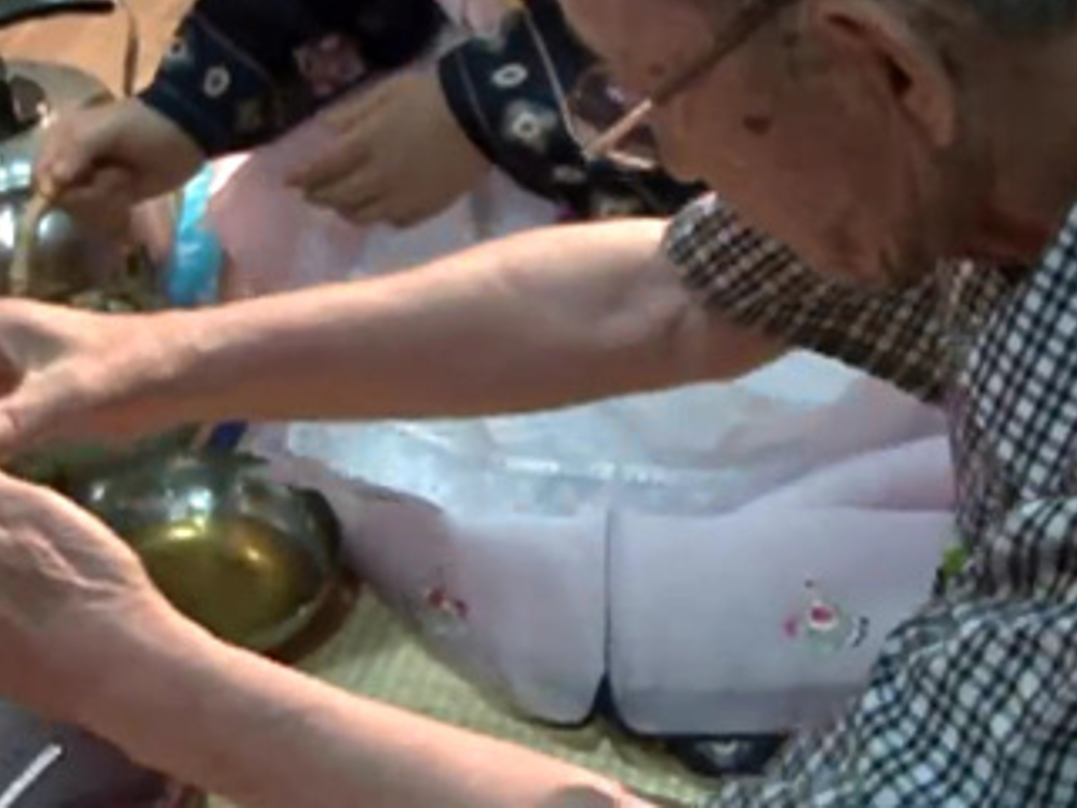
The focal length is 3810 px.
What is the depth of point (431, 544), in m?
2.112
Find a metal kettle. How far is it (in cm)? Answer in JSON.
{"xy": [11, 149], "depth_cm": 223.1}
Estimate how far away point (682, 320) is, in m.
1.842
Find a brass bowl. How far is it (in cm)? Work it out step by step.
Pixel: (226, 541)
Edges: (102, 474), (330, 598)
Span in pixels = √((330 - 102)² + (598 - 474)²) = 260 px
Physical span ≈ 15.0 cm
Depth = focal length × physical span / span in pixels = 3810 × 15.0 / 260 = 219.8 cm
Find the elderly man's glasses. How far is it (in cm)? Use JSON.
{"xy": [632, 115], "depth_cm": 156.1}
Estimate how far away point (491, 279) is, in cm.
186.8
